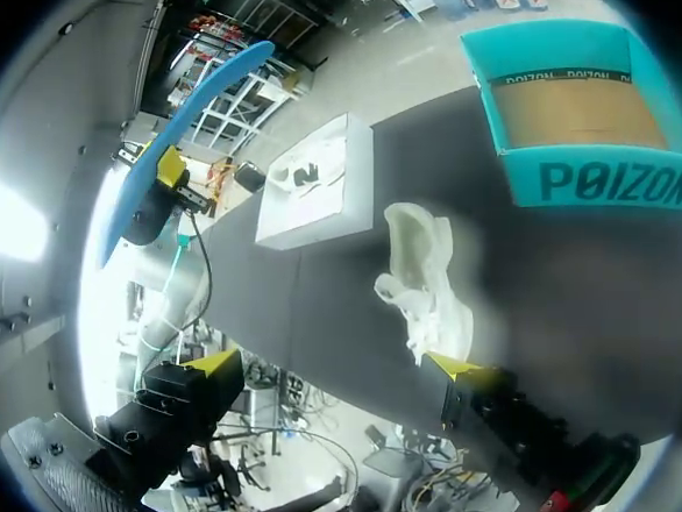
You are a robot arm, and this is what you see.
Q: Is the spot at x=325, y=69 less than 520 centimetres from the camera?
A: yep
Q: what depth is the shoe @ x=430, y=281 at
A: around 31.8 centimetres
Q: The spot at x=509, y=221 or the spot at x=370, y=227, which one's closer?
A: the spot at x=509, y=221
